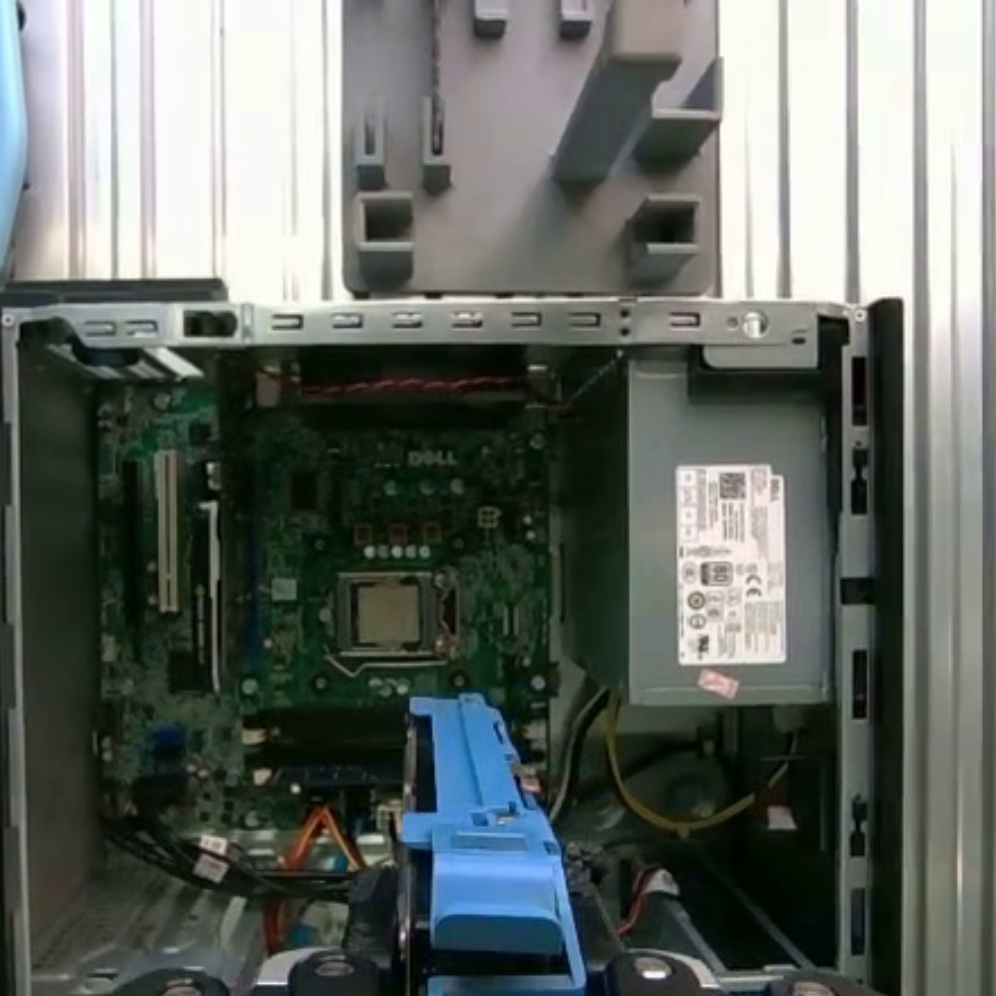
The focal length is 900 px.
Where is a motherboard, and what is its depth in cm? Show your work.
Pixel: (308, 571)
Endpoints: (102, 605), (551, 605)
Size in pixels = 551 - 102 = 449 px
True size ≈ 24.2 cm
Depth = focal length · true size / size in pixels = 900 · 24.2 / 449 = 48.5 cm
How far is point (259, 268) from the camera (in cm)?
49.5
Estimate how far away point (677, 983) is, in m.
0.109
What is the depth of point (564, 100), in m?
0.491
